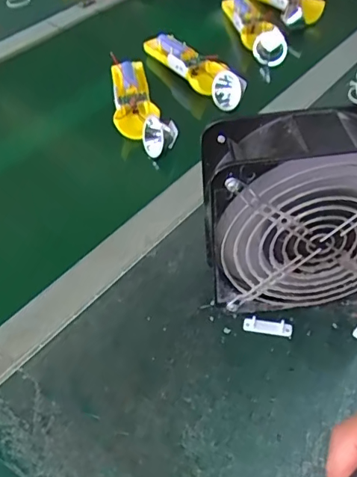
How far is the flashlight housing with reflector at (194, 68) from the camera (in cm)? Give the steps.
Edge pixels: (149, 38), (237, 106)
Real size ≈ 15.1 cm
Size in the image = √((237 - 149)² + (106 - 38)²) = 111 px
Focal length ≈ 490 px
Distance from the camera = focal length × real size / size in the image = 490 × 15.1 / 111 = 66.7 cm
